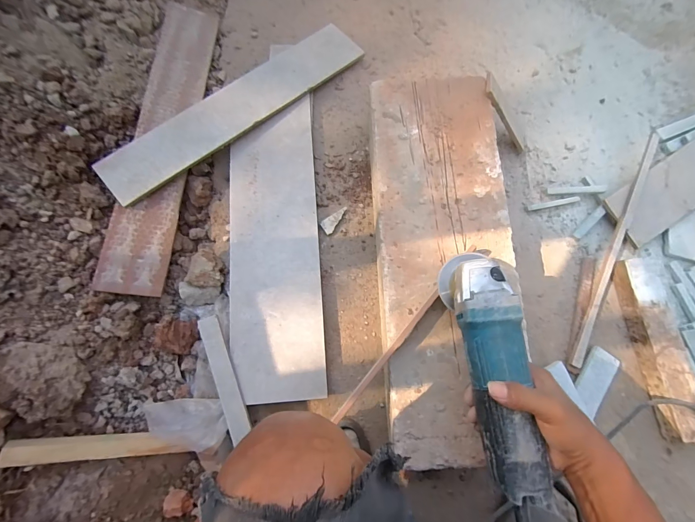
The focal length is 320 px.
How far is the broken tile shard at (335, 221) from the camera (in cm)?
59.6
